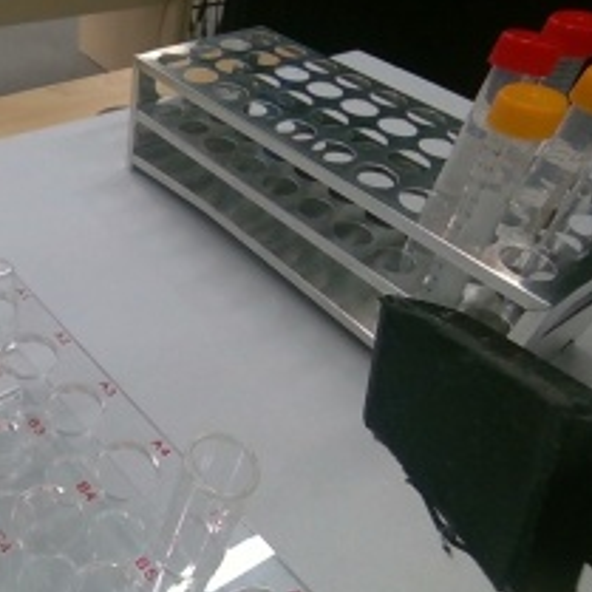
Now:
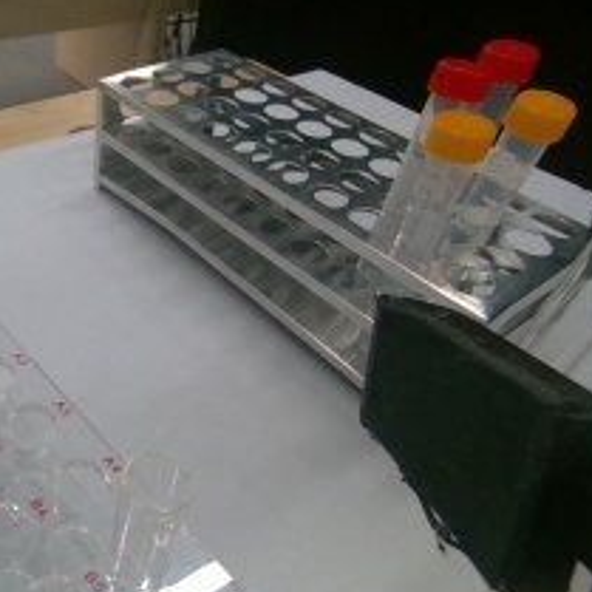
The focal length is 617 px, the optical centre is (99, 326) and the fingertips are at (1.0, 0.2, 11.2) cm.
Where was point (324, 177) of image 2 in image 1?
[371, 156]
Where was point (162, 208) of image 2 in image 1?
[197, 188]
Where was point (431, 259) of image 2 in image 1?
[488, 241]
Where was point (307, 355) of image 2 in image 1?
[349, 340]
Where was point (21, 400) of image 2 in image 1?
[63, 380]
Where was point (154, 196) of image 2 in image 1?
[189, 177]
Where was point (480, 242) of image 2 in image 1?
[538, 225]
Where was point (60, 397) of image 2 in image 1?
[105, 378]
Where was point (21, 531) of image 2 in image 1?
[65, 514]
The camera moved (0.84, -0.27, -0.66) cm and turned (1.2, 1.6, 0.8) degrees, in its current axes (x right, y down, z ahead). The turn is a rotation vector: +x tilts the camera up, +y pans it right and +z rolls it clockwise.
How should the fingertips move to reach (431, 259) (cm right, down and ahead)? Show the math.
Same point in image 1: (488, 241)
Lens distortion: small
Without the rotation = (488, 241) rotated by (-1.2, -1.6, -0.8) degrees = (462, 250)
Shift in x = 462 - 431 = 31 px
Pixels from centre = 462 - 99 = 363 px
Depth = (focal length · move right - pixels from centre · move ahead) / shift = (617 · 0.84 - 363 · (-0.66)) / 31 = (518.28 - (-239.58)) / 31 = 757.86 / 31 = 24.4 cm
Right of the camera = (x - centre x) · depth / focal length = (431 - 99) · 24.4 / 617 = 13.1 cm
Down from the camera = (y - centre y) · depth / focal length = (259 - 326) · 24.4 / 617 = -2.6 cm
Offset = (right, down, depth) - fingertips = (13.1, -2.6, 24.4) - (1.0, 0.2, 11.2) = (12.1, -2.8, 13.2) cm
Between the fingers? no
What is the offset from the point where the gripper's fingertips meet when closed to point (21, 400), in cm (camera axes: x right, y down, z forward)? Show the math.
Same point in image 1: (63, 380)
Lens distortion: small
Without the rotation = (63, 380) rotated by (-1.2, -1.6, -0.8) degrees = (46, 394)
Shift in x = 46 - 21 = 25 px
Pixels from centre = 46 - 99 = -53 px
Depth = (focal length · move right - pixels from centre · move ahead) / shift = (617 · 0.84 - (-53) · (-0.66)) / 25 = (518.28 - 34.98) / 25 = 483.3 / 25 = 19.3 cm
Right of the camera = (x - centre x) · depth / focal length = (21 - 99) · 19.3 / 617 = -2.4 cm
Down from the camera = (y - centre y) · depth / focal length = (400 - 326) · 19.3 / 617 = 2.3 cm
Offset = (right, down, depth) - fingertips = (-2.4, 2.3, 19.3) - (1.0, 0.2, 11.2) = (-3.4, 2.1, 8.1) cm
Between the fingers? no
